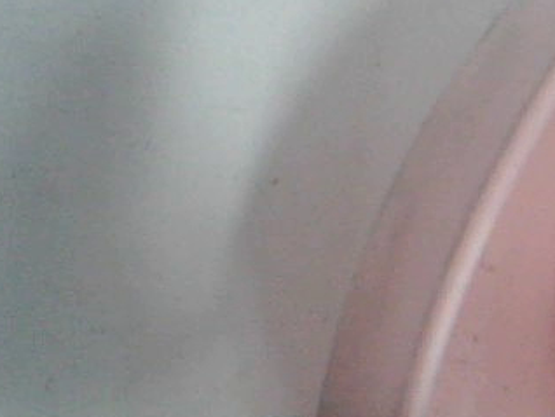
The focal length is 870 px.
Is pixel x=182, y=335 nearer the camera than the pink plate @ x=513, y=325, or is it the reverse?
pink plate @ x=513, y=325

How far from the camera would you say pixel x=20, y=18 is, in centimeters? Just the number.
14.7

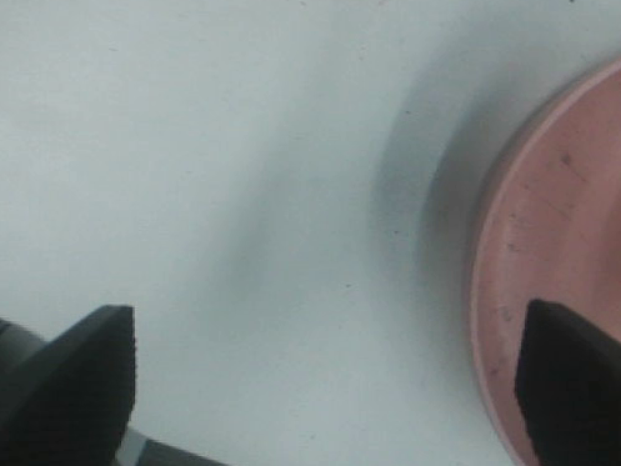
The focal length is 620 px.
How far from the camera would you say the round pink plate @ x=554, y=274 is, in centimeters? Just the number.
26.0

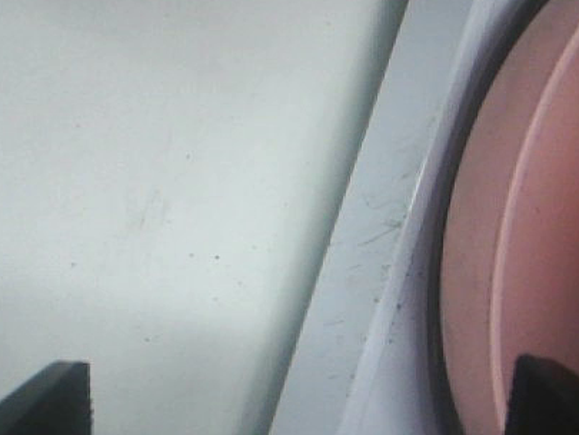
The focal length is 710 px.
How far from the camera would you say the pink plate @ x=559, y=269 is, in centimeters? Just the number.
23.4

